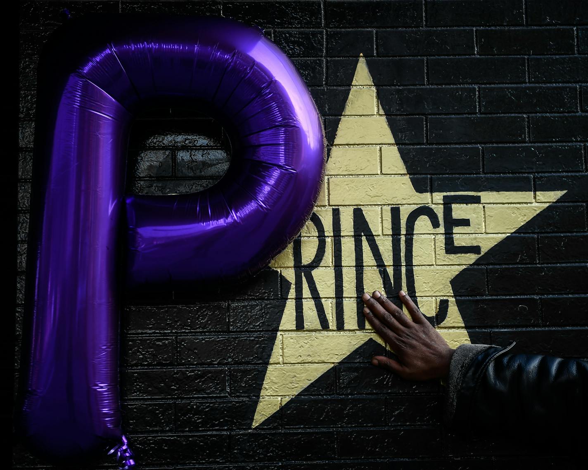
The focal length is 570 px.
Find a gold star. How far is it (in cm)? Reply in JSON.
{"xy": [378, 206], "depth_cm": 108.6}
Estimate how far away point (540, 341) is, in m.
1.079
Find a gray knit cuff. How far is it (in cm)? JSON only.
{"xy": [458, 374], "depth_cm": 91.9}
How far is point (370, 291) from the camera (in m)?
1.077
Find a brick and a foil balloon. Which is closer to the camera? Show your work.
Brick: pixel (281, 446), depth: about 104.9 cm
Foil balloon: pixel (150, 226), depth: about 94.6 cm
Comparison: 94.6 < 104.9
Answer: foil balloon
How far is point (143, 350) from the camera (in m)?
1.056
